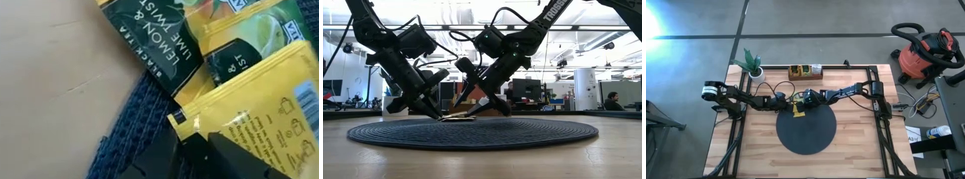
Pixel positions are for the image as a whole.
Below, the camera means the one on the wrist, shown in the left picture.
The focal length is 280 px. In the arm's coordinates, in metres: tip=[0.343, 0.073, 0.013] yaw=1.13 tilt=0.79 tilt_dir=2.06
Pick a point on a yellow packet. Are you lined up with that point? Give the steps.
Yellow packet: pixel (279, 126)
Spot straight below the gripper: (194, 143)
Error right in the picture ≈ 0.035 m
Error up in the picture ≈ 0.007 m
Picture right, in the arm's axes = (cos(yaw), sin(yaw)) = (cos(1.13), sin(1.13)) = (0.427, 0.904)
Picture up, in the arm's axes = (-sin(yaw), cos(yaw)) = (-0.904, 0.427)
Move = error right · picture right + error up · picture up = 0.035 · (0.427, 0.904) + 0.007 · (-0.904, 0.427) = (0.009, 0.035) m
Target = tip + move = (0.343, 0.073) + (0.009, 0.035) = (0.352, 0.108) m
Length of the move = √(0.009² + 0.035²) = 0.036 m
Lined up (within 0.02 m)? 0.036 ≥ 0.02, so no
